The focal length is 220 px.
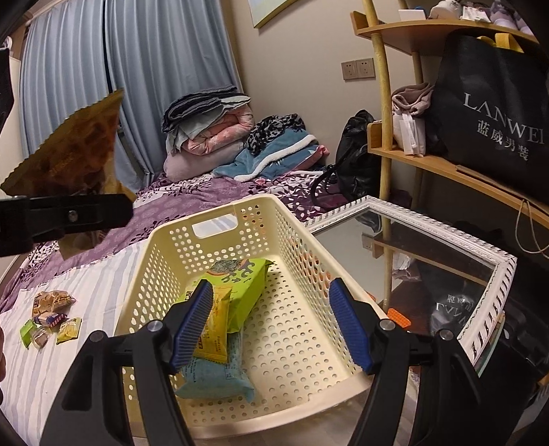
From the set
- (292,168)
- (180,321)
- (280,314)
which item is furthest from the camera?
(292,168)

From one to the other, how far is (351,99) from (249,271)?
2.829 ft

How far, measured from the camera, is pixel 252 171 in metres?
1.093

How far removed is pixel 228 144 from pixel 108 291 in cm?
110.7

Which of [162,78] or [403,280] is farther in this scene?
[162,78]

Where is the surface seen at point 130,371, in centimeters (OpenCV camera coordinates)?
(-11.1, 11.5, 11.1)

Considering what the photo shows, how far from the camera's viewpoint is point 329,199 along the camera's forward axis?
737mm

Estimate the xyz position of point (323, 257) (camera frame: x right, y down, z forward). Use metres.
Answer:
(0.041, 0.029, 0.178)

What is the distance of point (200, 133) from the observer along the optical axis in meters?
1.155

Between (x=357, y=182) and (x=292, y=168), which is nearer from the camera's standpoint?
(x=357, y=182)

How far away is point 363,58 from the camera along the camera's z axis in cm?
61.9

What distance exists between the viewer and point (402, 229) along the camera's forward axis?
38.4 centimetres

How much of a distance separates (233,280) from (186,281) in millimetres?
120

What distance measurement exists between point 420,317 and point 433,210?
597 mm

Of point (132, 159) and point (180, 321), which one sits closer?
point (180, 321)

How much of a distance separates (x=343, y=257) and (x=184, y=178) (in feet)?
3.871

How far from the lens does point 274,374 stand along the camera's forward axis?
0.179 metres

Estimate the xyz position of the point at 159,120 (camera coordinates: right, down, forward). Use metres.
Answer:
(-0.857, -0.777, 1.332)

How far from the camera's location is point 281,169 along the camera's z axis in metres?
1.042

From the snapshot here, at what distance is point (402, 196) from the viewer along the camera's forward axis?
27.27 inches

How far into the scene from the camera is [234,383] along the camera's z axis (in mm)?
146

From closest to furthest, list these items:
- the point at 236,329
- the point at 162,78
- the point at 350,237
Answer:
1. the point at 236,329
2. the point at 350,237
3. the point at 162,78

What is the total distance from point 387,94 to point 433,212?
0.475 metres
